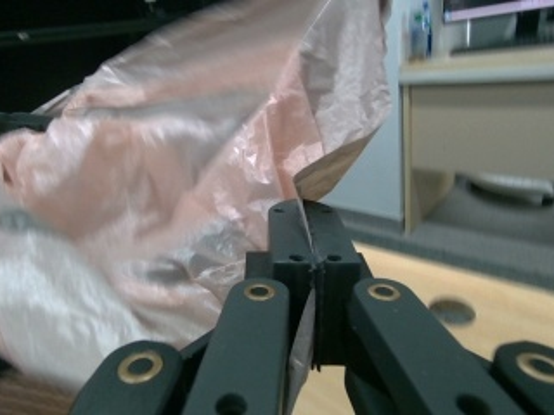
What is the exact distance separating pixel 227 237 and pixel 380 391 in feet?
0.345

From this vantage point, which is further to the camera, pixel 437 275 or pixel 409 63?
pixel 409 63

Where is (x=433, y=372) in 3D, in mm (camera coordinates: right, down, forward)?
(22, 23, 52)

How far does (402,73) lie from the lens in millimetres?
1449

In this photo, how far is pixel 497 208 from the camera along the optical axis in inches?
72.10

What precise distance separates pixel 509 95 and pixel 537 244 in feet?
2.111

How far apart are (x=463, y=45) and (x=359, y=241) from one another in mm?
956

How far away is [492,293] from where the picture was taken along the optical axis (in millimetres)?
458

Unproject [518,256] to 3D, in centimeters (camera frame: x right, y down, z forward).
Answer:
(93.4, 19.1, 147.4)

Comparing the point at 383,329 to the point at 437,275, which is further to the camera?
the point at 437,275

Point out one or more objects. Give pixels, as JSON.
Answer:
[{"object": "bag", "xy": [161, 173]}]

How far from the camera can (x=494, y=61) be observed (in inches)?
50.75

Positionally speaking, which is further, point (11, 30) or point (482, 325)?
point (11, 30)

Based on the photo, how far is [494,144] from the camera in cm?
137.0

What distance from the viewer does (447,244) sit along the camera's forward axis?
1623 millimetres

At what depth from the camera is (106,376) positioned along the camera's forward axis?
0.053m

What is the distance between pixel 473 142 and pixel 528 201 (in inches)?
26.58

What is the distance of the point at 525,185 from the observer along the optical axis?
1.782 metres
